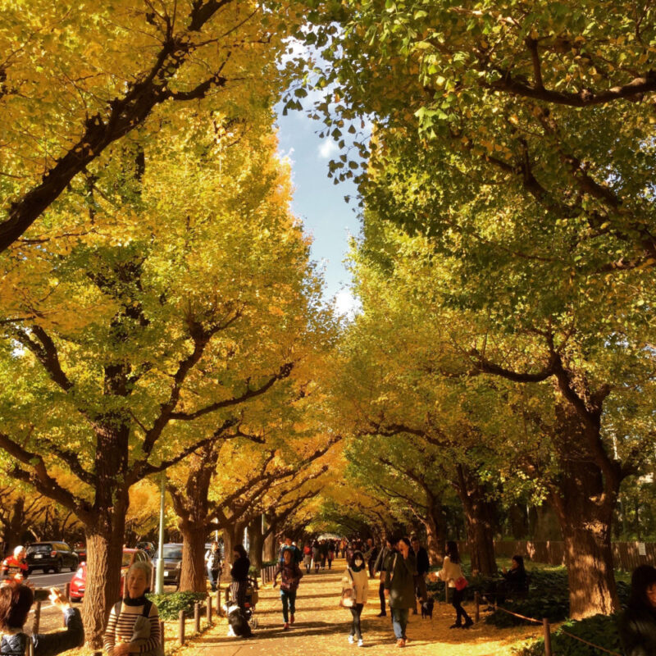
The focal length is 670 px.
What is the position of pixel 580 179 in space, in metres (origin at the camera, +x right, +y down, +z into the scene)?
(2.68, -1.58, 7.09)

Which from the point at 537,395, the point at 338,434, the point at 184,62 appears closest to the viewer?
the point at 184,62

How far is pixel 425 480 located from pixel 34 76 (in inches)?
929

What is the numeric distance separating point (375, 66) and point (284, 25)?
994 millimetres

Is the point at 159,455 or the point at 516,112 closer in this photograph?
the point at 516,112

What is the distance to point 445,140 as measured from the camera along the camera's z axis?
7.06 m

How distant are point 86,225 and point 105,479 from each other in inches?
228

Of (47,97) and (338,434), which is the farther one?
(338,434)

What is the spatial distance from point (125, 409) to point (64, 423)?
49.8 inches

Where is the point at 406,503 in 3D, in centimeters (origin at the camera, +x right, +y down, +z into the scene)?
(423, 946, 3616)

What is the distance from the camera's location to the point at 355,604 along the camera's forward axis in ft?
39.9

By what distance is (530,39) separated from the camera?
5.69 meters

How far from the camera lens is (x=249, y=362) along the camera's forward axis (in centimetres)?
1372

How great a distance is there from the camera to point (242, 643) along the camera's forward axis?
12.2 meters

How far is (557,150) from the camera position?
276 inches

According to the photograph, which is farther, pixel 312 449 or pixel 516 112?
pixel 312 449

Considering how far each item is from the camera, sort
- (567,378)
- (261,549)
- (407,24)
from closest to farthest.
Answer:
(407,24), (567,378), (261,549)

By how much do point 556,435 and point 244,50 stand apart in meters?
8.87

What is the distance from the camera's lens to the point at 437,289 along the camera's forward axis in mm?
12250

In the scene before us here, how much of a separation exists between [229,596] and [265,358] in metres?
7.23

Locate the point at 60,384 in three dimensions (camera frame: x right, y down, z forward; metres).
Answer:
(-4.61, 0.98, 11.52)

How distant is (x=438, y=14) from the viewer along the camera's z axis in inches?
206

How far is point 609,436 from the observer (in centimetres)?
1636
